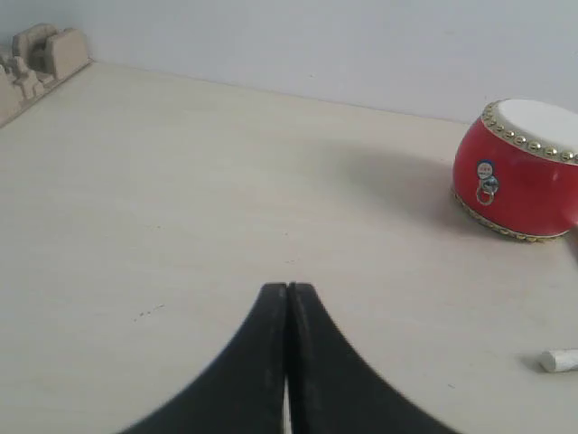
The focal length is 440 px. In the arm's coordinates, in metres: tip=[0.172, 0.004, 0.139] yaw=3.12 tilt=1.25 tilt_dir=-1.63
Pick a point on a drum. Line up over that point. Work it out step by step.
Drum: at (521, 172)
Going straight down, the gripper lands: below the picture
Offset right in the picture ≈ 0.225 m
Offset up in the picture ≈ 0.253 m
Picture right, in the arm's axes = (cos(yaw), sin(yaw)) = (cos(3.12), sin(3.12)) = (-1.000, 0.022)
Picture up, in the arm's axes = (-sin(yaw), cos(yaw)) = (-0.022, -1.000)
Move = offset right × picture right + offset up × picture up = 0.225 × (-1.000, 0.022) + 0.253 × (-0.022, -1.000) = (-0.231, -0.248) m
New position = tip + move = (0.172, 0.004) + (-0.231, -0.248) = (-0.059, -0.244) m
Length of the move = √((-0.231)² + (-0.248)²) = 0.339 m
Lined up before the move (within 0.02 m)? 0.339 ≥ 0.02, so no
